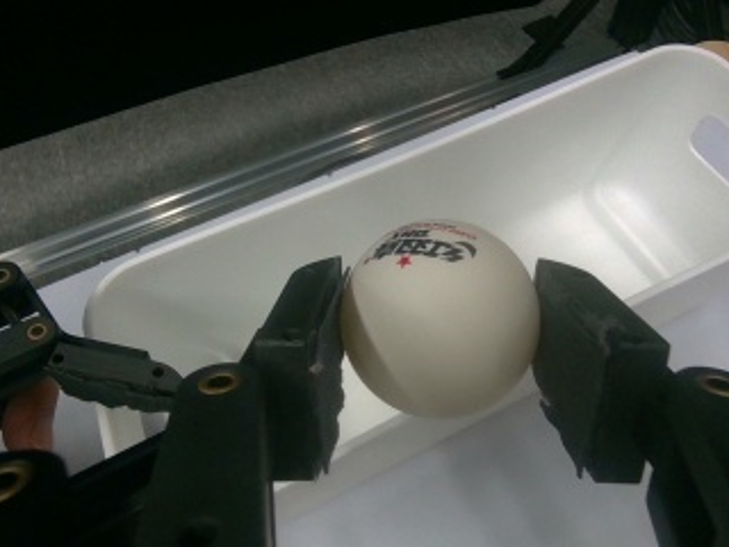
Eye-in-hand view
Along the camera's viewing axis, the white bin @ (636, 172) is 27 cm out.
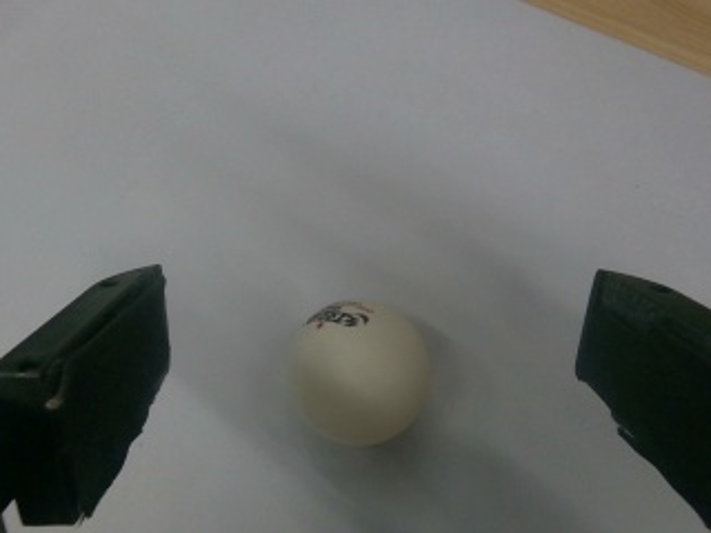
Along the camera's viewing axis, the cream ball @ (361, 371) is 12 cm out.
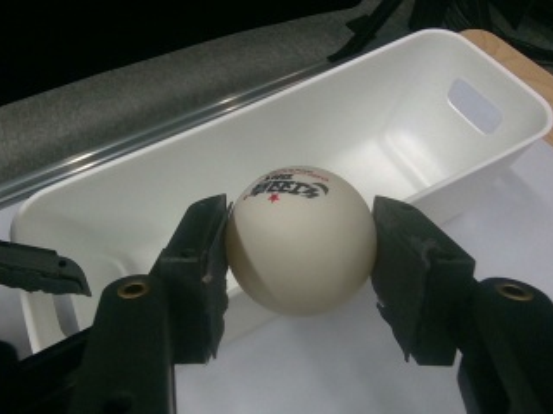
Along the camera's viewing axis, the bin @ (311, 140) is 27 cm out.
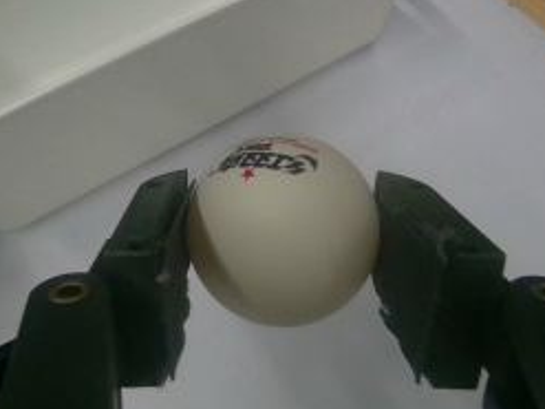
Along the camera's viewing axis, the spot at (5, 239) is 24 cm out.
